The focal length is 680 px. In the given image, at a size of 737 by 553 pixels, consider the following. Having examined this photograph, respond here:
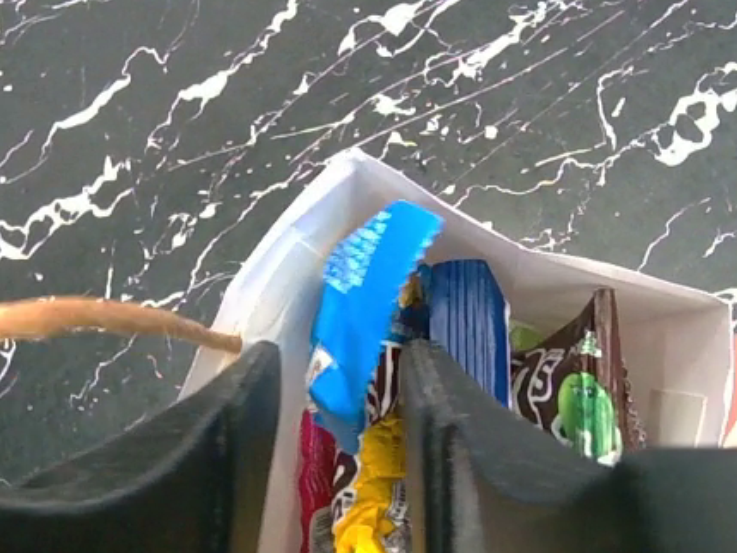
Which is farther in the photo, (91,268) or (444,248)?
(91,268)

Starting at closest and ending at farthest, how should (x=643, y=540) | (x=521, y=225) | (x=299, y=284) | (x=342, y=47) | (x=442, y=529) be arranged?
1. (x=643, y=540)
2. (x=442, y=529)
3. (x=299, y=284)
4. (x=521, y=225)
5. (x=342, y=47)

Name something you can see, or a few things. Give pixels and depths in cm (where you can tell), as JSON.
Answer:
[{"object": "yellow packet", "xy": [378, 545], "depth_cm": 20.3}, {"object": "brown packet", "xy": [576, 382], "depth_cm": 15.4}, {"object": "red-pink packet", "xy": [315, 502], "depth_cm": 23.4}, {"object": "bag", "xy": [550, 267], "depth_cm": 15.4}, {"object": "blue packet", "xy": [375, 261], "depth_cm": 13.5}, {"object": "tan handle", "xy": [35, 322]}]

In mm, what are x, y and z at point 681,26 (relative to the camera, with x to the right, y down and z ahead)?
(158, -126, 337)

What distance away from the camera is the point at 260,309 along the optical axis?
14.3cm

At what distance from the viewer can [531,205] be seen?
338 mm

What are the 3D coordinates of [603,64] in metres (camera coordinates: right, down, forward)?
(0.120, -0.108, 0.340)

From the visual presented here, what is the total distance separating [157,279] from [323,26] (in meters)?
0.162

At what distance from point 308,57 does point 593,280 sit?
0.841 feet

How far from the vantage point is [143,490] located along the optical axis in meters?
0.065

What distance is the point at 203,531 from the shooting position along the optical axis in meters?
0.084

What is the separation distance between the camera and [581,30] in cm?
34.4

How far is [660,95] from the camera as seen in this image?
335mm

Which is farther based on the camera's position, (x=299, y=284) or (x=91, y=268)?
(x=91, y=268)

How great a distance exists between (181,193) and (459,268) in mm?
234

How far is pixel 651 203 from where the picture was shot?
32.9cm

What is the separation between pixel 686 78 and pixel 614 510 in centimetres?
34.5

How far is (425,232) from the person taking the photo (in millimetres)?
134
